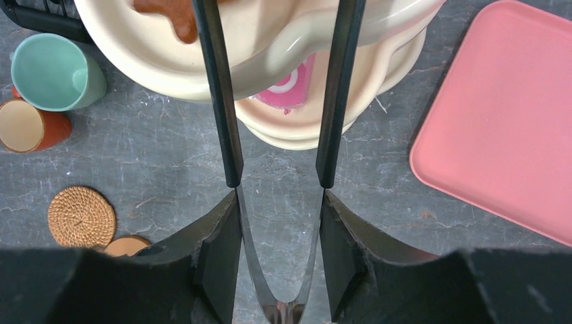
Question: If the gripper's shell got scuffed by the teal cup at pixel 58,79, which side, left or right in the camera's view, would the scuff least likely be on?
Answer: right

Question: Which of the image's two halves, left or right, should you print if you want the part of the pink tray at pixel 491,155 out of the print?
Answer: left

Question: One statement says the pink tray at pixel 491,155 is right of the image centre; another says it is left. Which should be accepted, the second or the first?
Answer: the first

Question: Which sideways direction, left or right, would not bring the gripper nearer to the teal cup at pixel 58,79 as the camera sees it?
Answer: right

